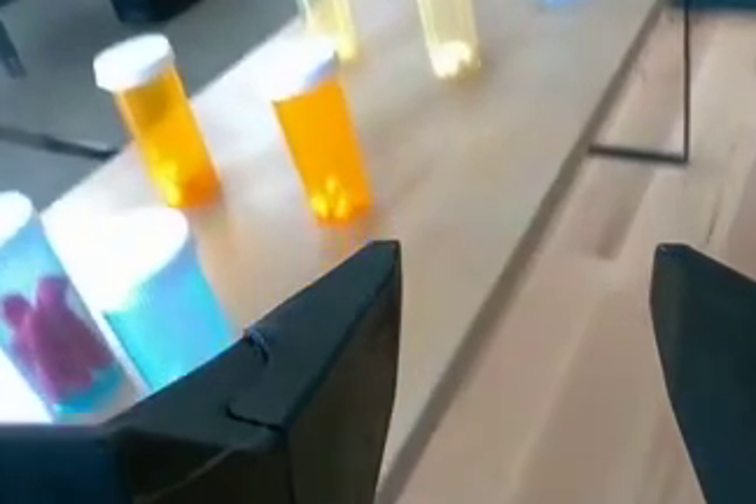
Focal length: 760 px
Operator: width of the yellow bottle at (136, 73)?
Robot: ~2.2 cm
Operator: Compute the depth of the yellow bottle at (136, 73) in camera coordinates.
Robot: ~26.6 cm
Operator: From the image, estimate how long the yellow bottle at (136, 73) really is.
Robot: ~6.7 cm
